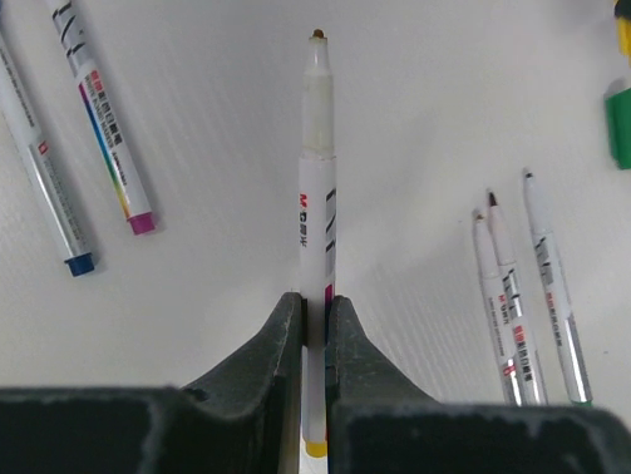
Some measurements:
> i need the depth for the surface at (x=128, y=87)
20.6 centimetres
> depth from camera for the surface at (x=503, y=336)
24.2 centimetres
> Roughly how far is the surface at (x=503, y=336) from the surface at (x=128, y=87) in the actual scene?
20.8 centimetres
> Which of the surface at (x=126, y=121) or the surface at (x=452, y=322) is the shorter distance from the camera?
The surface at (x=126, y=121)
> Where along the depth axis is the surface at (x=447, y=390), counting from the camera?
24.0 centimetres
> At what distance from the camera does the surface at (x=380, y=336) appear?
23.1 centimetres
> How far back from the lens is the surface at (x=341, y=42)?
22.2 centimetres
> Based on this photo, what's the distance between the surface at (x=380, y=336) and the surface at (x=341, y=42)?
13.7 centimetres
